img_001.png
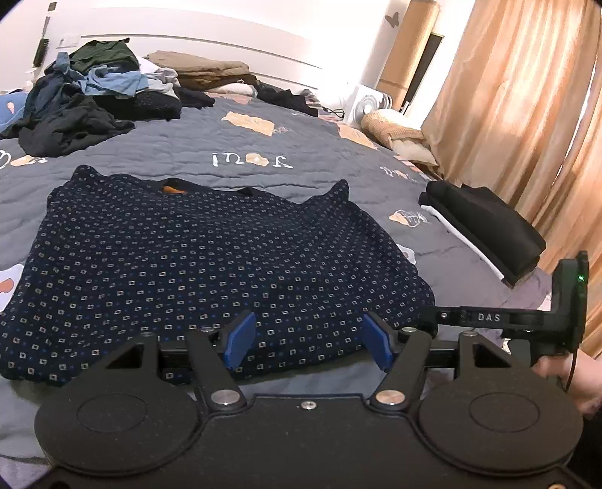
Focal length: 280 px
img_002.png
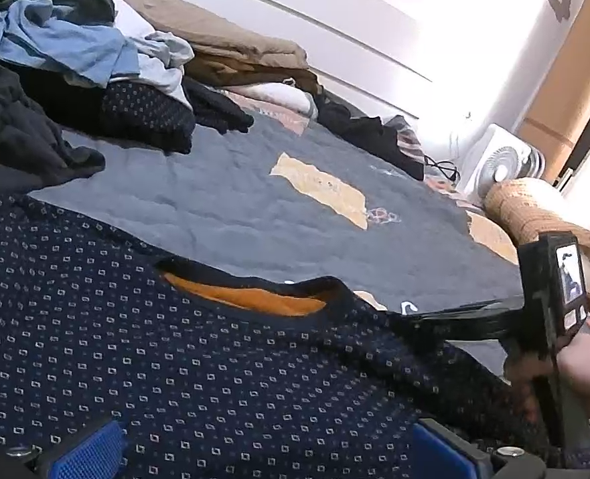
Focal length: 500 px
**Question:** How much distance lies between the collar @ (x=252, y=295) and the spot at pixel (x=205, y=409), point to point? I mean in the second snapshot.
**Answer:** 14.2cm

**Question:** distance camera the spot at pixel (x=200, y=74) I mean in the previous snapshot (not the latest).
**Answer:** 116.5cm

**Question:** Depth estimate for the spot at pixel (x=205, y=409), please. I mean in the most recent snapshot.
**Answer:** 28.2cm

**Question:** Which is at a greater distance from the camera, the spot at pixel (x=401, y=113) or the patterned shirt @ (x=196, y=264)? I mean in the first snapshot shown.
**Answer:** the spot at pixel (x=401, y=113)

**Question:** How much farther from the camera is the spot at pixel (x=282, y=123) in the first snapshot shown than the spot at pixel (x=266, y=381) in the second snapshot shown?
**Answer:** 72.2cm

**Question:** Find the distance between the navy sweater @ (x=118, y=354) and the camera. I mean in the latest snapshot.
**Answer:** 28.6cm

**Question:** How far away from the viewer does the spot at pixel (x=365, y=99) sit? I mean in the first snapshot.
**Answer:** 183.1cm

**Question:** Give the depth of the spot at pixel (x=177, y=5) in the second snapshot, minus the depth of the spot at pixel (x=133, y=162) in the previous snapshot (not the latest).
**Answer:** 83.3cm

